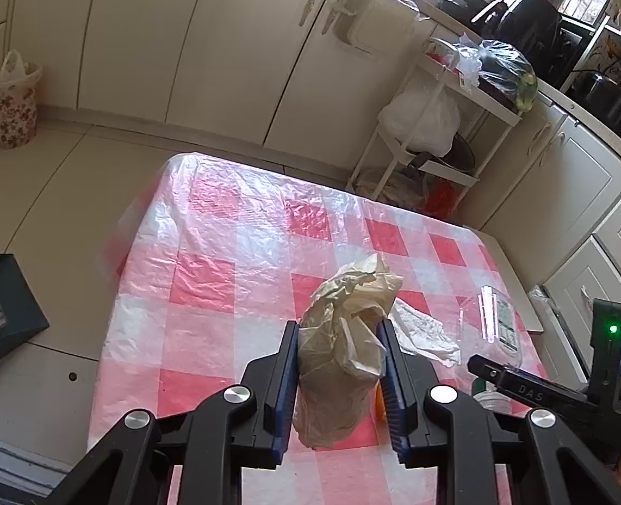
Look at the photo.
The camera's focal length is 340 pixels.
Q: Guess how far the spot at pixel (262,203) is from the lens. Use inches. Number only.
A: 14.7
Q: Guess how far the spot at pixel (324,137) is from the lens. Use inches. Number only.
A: 44.6
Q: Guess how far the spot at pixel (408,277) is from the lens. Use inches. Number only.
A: 15.2
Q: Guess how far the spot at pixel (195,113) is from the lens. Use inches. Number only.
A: 40.2
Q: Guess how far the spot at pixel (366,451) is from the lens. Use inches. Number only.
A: 8.7
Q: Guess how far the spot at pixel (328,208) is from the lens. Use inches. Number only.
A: 16.4
